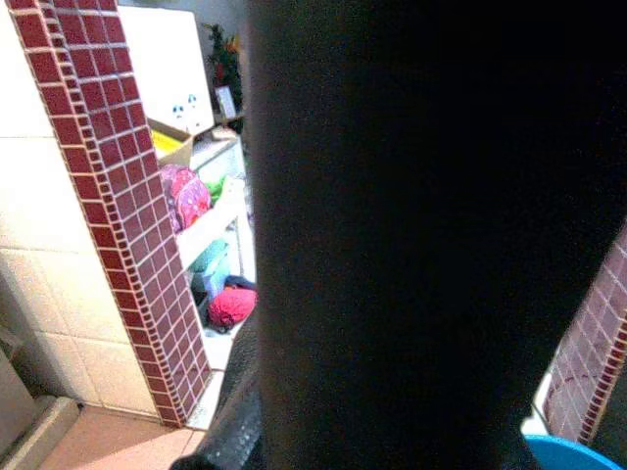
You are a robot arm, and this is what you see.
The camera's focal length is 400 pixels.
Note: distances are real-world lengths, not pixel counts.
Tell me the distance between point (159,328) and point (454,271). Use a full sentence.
Taking depth into account, point (159,328) and point (454,271) are 87.9cm apart.
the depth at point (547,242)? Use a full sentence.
Seen from the camera, point (547,242) lies at a depth of 6.1cm.
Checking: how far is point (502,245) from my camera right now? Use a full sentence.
From the viewpoint of this photo, point (502,245) is 6.1cm away.
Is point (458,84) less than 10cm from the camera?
Yes.
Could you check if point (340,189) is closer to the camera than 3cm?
No.
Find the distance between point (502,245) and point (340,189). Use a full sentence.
As the crow flies, point (502,245) to point (340,189) is 2.6cm.
